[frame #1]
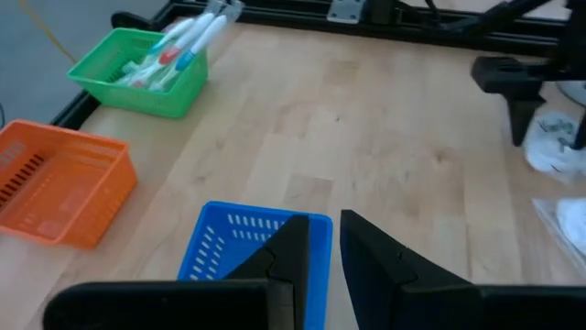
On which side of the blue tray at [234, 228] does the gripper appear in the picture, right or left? right
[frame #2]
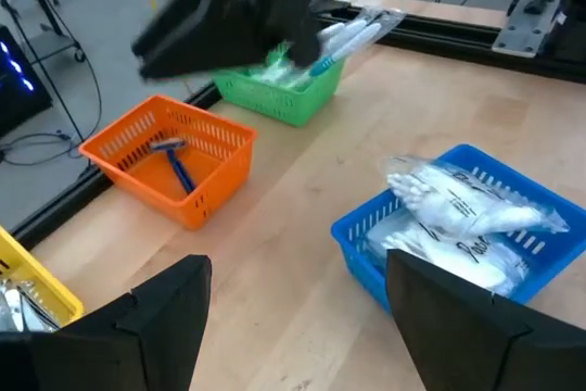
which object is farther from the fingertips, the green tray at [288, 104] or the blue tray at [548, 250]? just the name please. green tray
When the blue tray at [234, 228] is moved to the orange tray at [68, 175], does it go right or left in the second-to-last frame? left
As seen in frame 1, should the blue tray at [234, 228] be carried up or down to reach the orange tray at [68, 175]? up
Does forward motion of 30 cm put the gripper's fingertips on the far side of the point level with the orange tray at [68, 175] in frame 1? Yes.
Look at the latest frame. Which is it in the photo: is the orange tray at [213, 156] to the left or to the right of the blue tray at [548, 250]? left
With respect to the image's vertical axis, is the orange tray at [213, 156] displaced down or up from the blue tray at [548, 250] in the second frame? up
